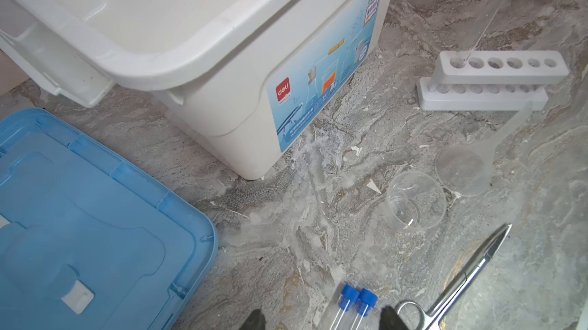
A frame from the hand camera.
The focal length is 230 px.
- Which side of the blue lid seen at (108,249) is its far side from the gripper, right or left, as the camera sees it?
[A] right [B] left
- B
- Measuring the gap starting at the blue lid seen at (108,249) and ending at the gripper, which direction would the ruler point, from the camera's view, right or left?
[A] right [B] left
- A
